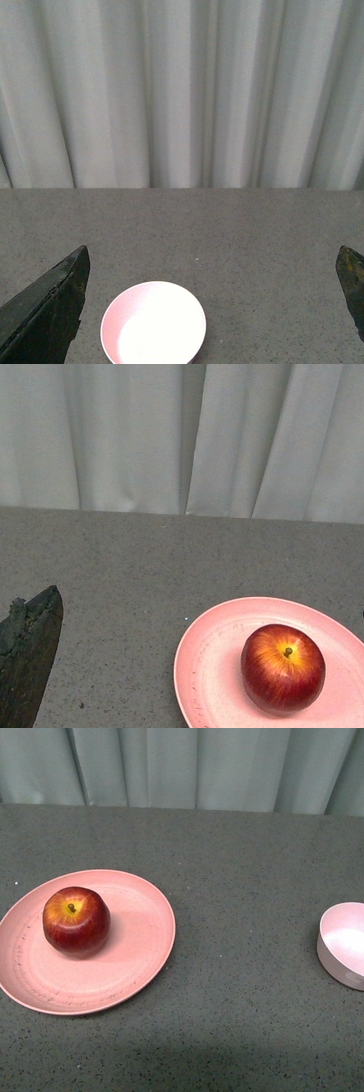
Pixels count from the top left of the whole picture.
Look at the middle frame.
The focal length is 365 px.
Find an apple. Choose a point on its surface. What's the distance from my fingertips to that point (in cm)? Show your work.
Where the fingertips would meet: pixel (213, 599), depth ≈ 10.2 cm
Apple: pixel (283, 667), depth ≈ 33.4 cm
Forward = object depth - fingertip depth = 33.4 - 10.2 = 23.2 cm
Right of the fingertips ≈ 8.8 cm
Down from the fingertips ≈ 10.5 cm
Distance = sqrt(forward^2 + right^2 + down^2) = sqrt(23.2^2 + 8.8^2 + 10.5^2) = 26.9 cm
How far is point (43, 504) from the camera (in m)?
0.691
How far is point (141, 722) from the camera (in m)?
0.355
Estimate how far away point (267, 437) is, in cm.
62.2
